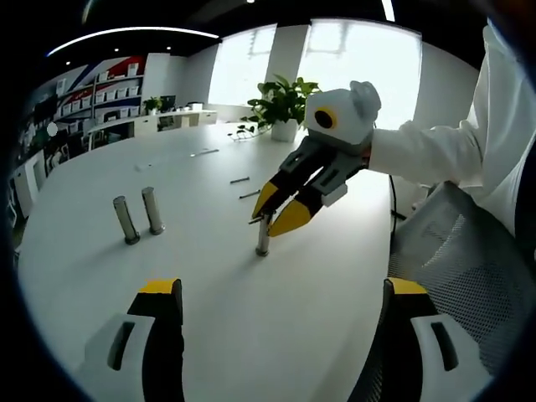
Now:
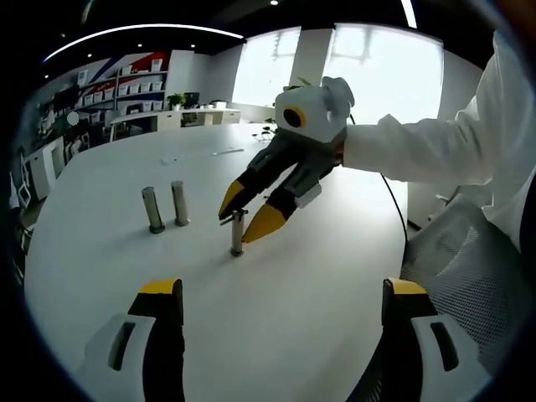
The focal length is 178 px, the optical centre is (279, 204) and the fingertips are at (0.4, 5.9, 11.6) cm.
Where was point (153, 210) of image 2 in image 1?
[126, 220]
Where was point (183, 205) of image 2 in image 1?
[156, 212]
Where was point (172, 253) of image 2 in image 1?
[148, 263]
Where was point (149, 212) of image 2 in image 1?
[122, 222]
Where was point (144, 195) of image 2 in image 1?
[115, 205]
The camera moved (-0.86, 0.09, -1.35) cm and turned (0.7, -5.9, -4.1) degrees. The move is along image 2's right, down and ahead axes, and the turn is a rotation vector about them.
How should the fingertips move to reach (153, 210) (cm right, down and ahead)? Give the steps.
In image 1: (126, 220)
Lens distortion: too large to triangulate
Depth by eye ≈ 19.8 cm
Right of the camera ≈ -17.2 cm
Down from the camera ≈ 0.7 cm
Offset = (right, down, depth) − fingertips = (-17.2, 0.7, 19.8) − (0.4, 5.9, 11.6) = (-17.6, -5.2, 8.2) cm
Would the fingertips close on that exact spot? no
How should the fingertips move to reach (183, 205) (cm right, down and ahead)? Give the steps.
In image 1: (156, 212)
Lens distortion: too large to triangulate
Depth by eye ≈ 22.8 cm
Right of the camera ≈ -13.6 cm
Down from the camera ≈ 0.1 cm
Offset = (right, down, depth) − fingertips = (-13.6, 0.1, 22.8) − (0.4, 5.9, 11.6) = (-14.0, -5.8, 11.2) cm
Would the fingertips close on that exact spot? no
